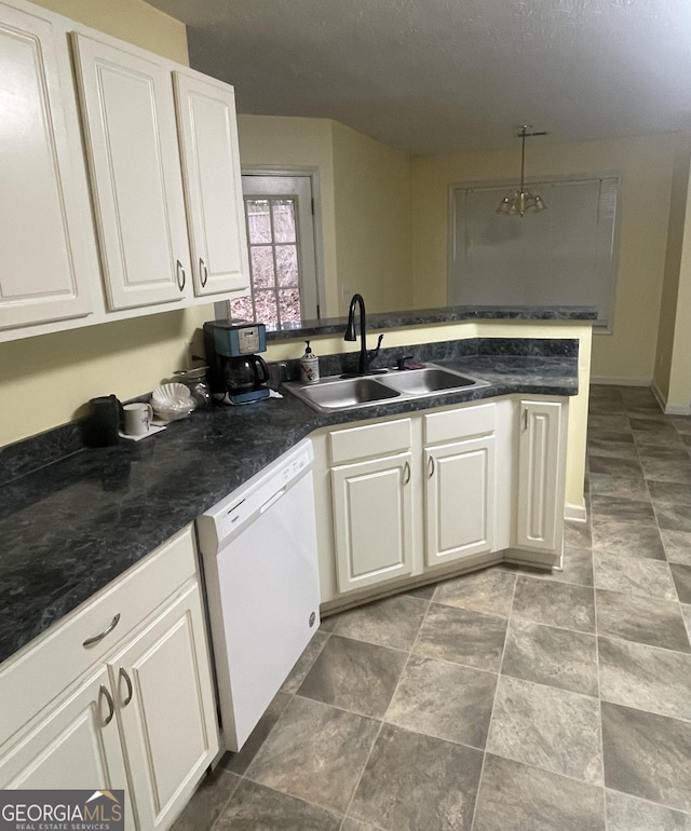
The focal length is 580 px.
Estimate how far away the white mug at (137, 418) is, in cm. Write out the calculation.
Edges: (137, 402), (137, 437)
Physical span ≈ 12.1 cm
Span in pixels = 437 - 402 = 35 px
Distance from the camera = focal length × physical span / span in pixels = 580 × 12.1 / 35 = 200.5 cm
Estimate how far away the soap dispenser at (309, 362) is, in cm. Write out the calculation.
Edges: (309, 341), (310, 384)
Physical span ≈ 19.5 cm
Span in pixels = √((310 - 309)² + (384 - 341)²) = 43 px
Distance from the camera = focal length × physical span / span in pixels = 580 × 19.5 / 43 = 263.0 cm
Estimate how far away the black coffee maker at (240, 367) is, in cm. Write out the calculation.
Edges: (234, 320), (234, 405)
Physical span ≈ 33.8 cm
Span in pixels = 405 - 320 = 85 px
Distance from the camera = focal length × physical span / span in pixels = 580 × 33.8 / 85 = 230.6 cm
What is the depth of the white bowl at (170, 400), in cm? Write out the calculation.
Edges: (150, 403), (196, 403)
Physical span ≈ 17.1 cm
Span in pixels = 196 - 150 = 46 px
Distance from the camera = focal length × physical span / span in pixels = 580 × 17.1 / 46 = 215.6 cm
